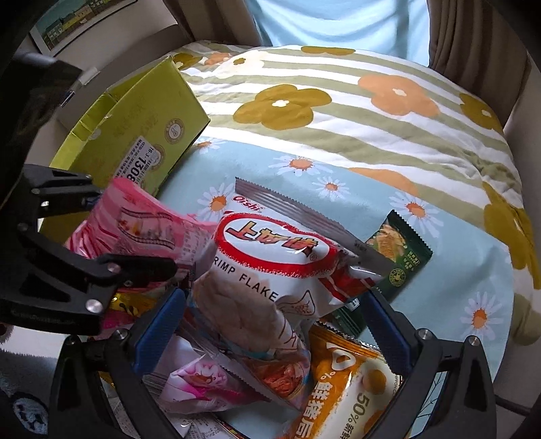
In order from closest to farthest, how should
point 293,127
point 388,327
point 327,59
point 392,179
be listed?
point 388,327
point 392,179
point 293,127
point 327,59

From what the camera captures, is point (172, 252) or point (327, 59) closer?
point (172, 252)

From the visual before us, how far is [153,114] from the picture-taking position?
0.171m

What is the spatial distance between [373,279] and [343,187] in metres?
0.124

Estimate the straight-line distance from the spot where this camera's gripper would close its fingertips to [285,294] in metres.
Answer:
0.047

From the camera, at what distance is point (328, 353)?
106 millimetres

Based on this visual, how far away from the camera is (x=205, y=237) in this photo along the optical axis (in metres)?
0.107

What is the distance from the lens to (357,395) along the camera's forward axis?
0.242ft

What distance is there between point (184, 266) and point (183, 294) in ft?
0.050

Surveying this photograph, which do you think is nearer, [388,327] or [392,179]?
[388,327]

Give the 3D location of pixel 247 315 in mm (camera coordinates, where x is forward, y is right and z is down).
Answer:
(89, -11, 39)

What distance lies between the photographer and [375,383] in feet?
0.254

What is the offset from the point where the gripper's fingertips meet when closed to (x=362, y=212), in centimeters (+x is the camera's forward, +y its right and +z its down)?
(4.1, 8.0, -5.2)

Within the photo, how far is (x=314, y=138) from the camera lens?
460 mm

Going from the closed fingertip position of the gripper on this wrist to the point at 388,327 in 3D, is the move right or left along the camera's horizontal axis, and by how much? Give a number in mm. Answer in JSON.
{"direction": "right", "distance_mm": 50}

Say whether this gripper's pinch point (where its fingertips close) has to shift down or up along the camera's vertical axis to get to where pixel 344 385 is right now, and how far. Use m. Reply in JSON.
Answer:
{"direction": "down", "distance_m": 0.045}

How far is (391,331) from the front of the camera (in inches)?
2.73

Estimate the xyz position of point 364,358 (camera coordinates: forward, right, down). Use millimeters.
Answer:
(93, 54, 73)

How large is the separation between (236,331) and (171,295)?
0.119 ft

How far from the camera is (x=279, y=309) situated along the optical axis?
0.283 feet

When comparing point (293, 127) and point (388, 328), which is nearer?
point (388, 328)

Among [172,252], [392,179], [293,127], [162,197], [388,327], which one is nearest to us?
[388,327]

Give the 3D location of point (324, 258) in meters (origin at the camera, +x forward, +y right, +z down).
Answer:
(0.087, 0.023, 0.012)

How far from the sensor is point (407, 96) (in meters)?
0.449

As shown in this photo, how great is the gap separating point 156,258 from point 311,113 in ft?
1.839

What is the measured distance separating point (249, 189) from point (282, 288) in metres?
0.062

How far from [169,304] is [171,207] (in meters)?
0.165
